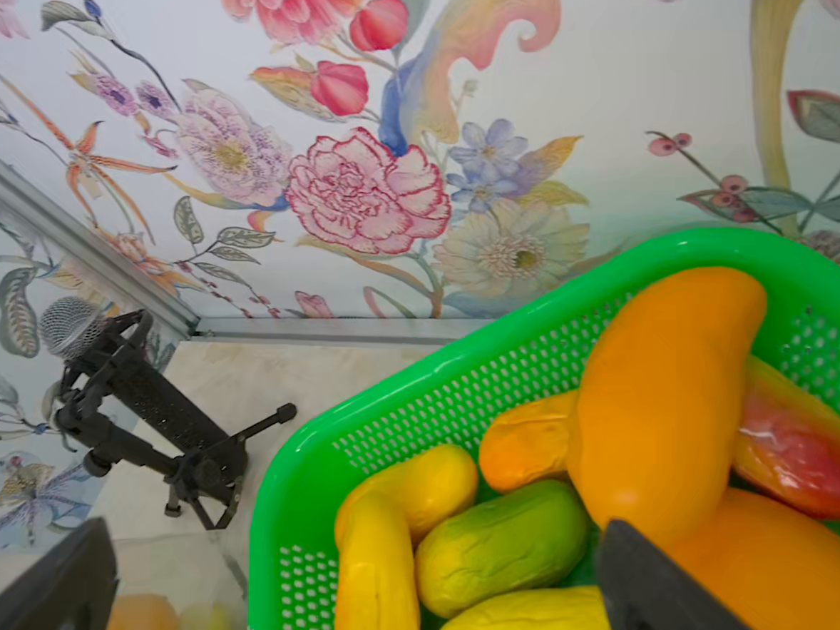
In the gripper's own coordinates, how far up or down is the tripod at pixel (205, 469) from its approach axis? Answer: In the end effector's frame, the vertical correction needed to align with the tripod at pixel (205, 469) is 0.233 metres down.
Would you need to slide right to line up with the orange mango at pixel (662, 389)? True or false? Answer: true
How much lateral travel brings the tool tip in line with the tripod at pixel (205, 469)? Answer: The side-to-side move that centers the gripper on the tripod is 0.140 metres to the left.
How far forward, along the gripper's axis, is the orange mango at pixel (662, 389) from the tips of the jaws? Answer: Along the tool axis, the orange mango at pixel (662, 389) sits beyond the tool tip by 0.129 metres.
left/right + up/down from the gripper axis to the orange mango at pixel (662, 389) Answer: Aligning the claw with the orange mango at pixel (662, 389) in the gripper frame takes 0.147 metres to the right and 0.063 metres down.
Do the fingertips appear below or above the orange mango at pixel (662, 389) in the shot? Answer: In the shot, the fingertips are below the orange mango at pixel (662, 389).
